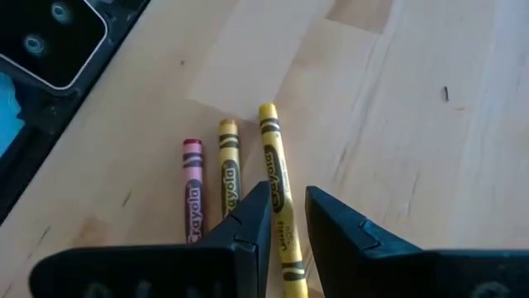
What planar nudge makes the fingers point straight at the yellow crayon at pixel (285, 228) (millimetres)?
left 4 mm and down 11 mm

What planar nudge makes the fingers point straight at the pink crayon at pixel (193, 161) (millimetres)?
left 45 mm and up 9 mm

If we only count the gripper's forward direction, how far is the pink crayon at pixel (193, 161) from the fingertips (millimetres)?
16 mm

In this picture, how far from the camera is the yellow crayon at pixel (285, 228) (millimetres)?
108 mm

